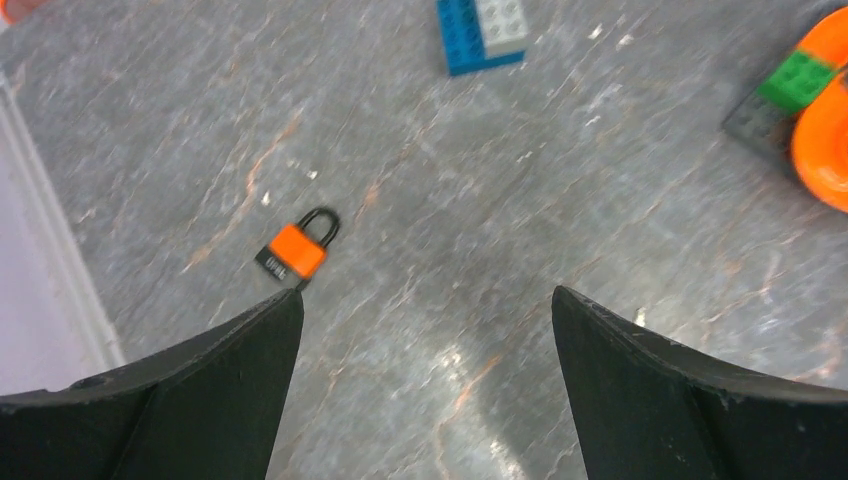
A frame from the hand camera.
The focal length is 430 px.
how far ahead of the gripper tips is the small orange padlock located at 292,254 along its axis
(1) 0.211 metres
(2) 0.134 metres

(2)

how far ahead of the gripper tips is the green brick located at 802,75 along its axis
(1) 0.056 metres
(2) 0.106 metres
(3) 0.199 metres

(3)

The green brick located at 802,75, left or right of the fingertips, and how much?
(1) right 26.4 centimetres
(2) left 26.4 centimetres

(1)

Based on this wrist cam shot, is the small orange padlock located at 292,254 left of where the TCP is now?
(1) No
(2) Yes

(2)

